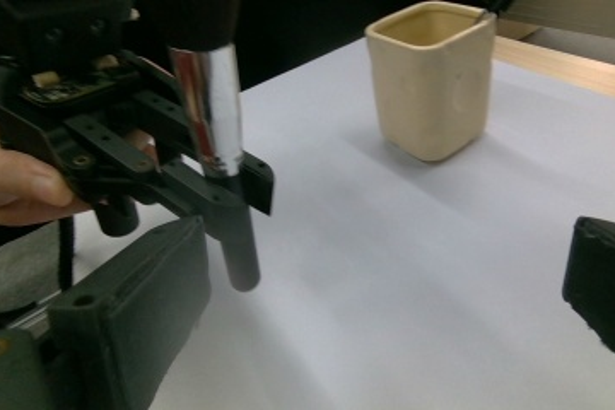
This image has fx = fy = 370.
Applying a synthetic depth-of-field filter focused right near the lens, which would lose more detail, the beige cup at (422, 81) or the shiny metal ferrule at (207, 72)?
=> The beige cup
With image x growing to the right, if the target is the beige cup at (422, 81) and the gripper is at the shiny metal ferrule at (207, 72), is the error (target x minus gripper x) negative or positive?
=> Positive
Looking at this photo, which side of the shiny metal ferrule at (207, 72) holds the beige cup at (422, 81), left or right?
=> Right
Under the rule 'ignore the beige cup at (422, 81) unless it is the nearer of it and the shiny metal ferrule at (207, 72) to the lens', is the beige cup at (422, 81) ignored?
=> Yes
